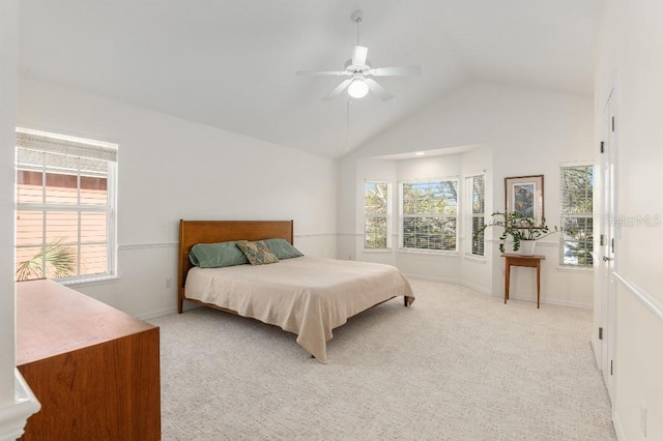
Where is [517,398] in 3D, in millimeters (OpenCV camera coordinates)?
(1227, 1173, 2221)

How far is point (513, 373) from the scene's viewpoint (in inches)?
101

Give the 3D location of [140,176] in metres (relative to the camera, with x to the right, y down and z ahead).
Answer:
(-2.15, -0.50, 3.78)

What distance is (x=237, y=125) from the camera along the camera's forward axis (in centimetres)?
467

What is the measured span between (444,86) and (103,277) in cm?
529

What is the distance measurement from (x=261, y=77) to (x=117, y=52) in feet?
4.62

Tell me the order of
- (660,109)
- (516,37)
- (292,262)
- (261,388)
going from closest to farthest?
1. (660,109)
2. (261,388)
3. (516,37)
4. (292,262)

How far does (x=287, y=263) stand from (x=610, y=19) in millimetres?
3887

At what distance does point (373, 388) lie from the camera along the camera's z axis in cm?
233

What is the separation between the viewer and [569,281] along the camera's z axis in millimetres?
4535

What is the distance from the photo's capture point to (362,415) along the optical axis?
6.63 ft

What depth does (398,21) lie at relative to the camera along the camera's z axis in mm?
3684

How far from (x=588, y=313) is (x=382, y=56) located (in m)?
4.10

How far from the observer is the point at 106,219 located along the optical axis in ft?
12.0

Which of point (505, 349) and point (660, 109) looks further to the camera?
point (505, 349)

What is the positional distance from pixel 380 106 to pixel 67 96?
3953 mm

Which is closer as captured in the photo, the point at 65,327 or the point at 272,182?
the point at 65,327

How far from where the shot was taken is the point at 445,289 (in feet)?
18.1

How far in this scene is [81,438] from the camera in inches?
45.5

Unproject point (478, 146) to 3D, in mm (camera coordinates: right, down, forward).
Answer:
(2351, -1188, 5395)

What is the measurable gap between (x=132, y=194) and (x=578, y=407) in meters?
4.34

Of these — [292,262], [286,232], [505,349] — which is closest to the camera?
[505,349]

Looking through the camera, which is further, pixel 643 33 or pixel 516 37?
pixel 516 37
